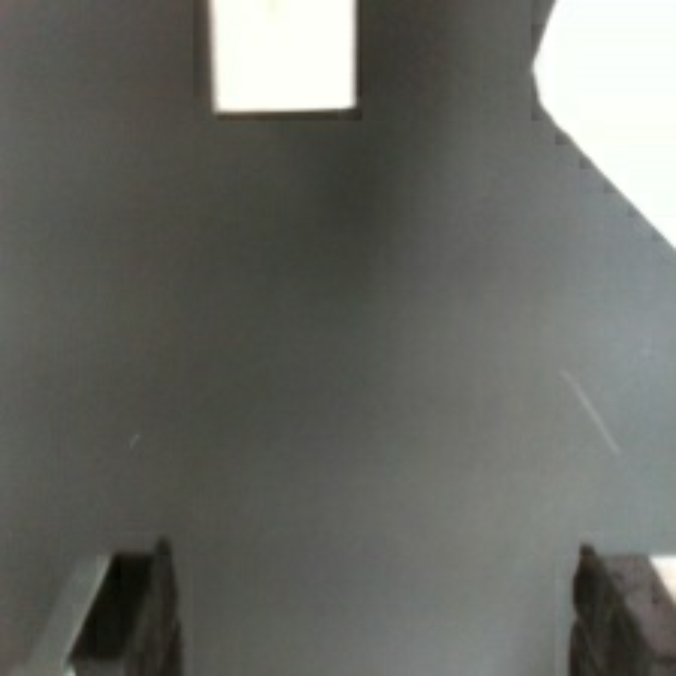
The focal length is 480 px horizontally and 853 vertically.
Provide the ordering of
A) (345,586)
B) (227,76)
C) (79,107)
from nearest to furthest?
(227,76), (79,107), (345,586)

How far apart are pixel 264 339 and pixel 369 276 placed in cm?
3.4

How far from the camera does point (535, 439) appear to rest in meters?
0.150

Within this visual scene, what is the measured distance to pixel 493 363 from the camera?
14.6 centimetres

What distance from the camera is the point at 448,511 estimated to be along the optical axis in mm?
153

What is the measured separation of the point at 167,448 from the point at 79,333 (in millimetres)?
32

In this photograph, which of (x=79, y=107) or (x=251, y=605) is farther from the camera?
(x=251, y=605)

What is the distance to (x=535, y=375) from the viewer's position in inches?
5.77

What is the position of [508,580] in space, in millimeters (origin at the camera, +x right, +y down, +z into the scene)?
(54, 46, 157)

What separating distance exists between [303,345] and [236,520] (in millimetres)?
40

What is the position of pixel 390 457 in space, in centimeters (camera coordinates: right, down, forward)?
(1.5, 2.2, 15.1)

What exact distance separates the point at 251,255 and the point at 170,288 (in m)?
0.025

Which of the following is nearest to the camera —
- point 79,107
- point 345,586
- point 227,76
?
point 227,76

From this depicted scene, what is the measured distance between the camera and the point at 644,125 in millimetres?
135

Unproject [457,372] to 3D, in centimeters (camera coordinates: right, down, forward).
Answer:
(3.5, 0.7, 14.7)

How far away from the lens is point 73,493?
6.02 inches

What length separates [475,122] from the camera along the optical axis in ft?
0.446

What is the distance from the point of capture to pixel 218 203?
0.140 metres

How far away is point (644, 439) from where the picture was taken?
0.149 m

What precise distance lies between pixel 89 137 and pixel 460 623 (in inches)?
5.62

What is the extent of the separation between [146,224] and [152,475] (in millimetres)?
45

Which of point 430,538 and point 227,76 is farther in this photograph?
point 430,538

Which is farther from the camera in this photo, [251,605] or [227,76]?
[251,605]
